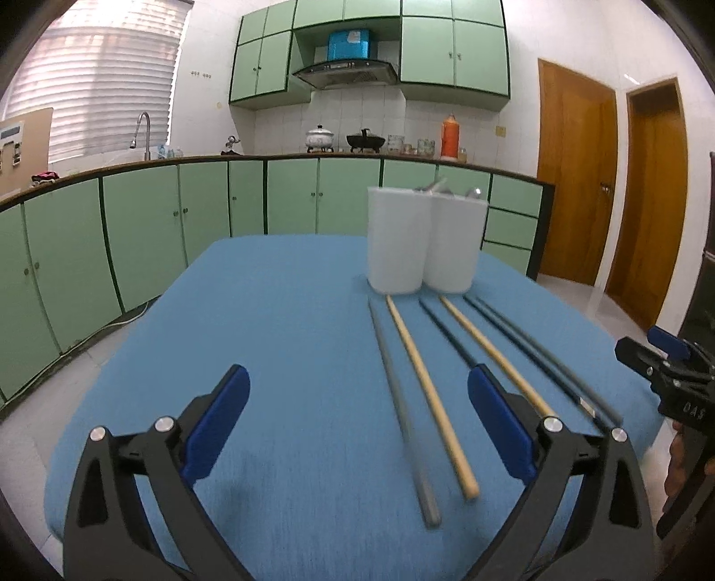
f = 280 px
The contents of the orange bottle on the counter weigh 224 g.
<question>Tell me how much more distant the spot at pixel (366, 95) is than the spot at pixel (210, 190). In feet, please.</question>
<answer>1.8</answer>
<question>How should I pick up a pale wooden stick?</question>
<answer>Grip it gently across its middle so it stays balanced, and lift it straight up.</answer>
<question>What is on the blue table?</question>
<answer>White containers and several thin rods</answer>
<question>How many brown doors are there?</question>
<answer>There are two brown doors.</answer>
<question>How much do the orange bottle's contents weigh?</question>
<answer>224 g</answer>
